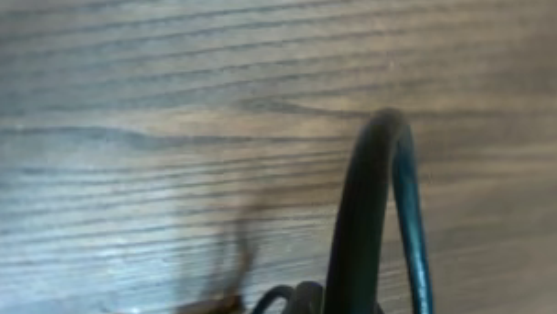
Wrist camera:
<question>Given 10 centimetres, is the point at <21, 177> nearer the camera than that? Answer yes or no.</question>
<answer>no</answer>
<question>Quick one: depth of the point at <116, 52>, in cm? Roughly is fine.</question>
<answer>20 centimetres</answer>
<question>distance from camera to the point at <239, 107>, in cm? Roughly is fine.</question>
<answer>22 centimetres</answer>
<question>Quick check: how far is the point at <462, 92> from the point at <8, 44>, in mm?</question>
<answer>176 millimetres</answer>
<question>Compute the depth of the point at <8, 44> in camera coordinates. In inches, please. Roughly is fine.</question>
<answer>7 inches</answer>
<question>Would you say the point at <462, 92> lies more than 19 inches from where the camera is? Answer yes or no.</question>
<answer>no</answer>
